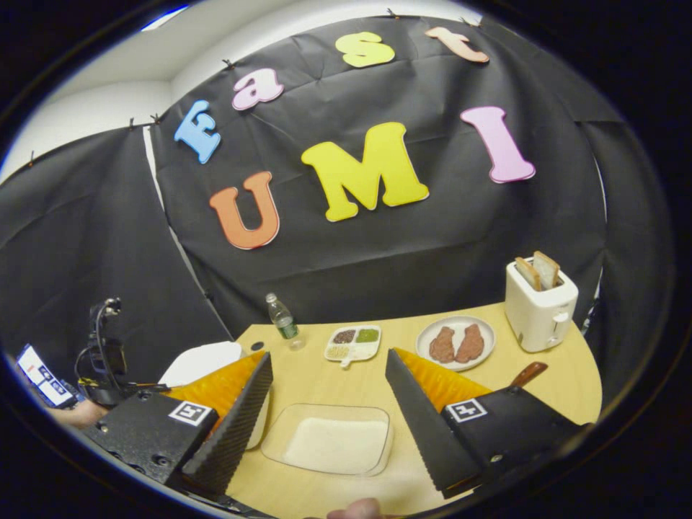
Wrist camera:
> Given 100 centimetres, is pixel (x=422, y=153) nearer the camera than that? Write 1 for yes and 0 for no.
1
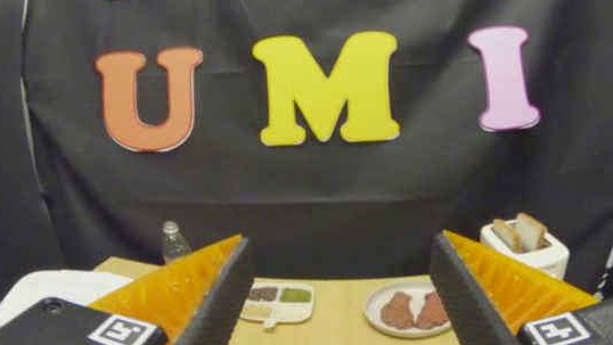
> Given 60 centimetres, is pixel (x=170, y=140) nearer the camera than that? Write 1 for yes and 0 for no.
0
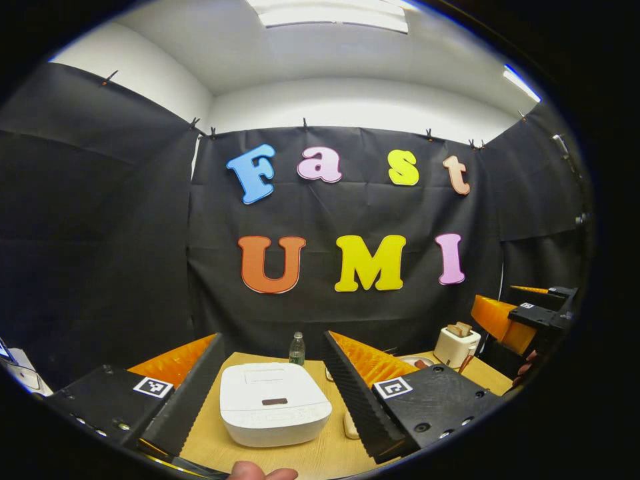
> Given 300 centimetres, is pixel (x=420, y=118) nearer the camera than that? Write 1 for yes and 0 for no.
1
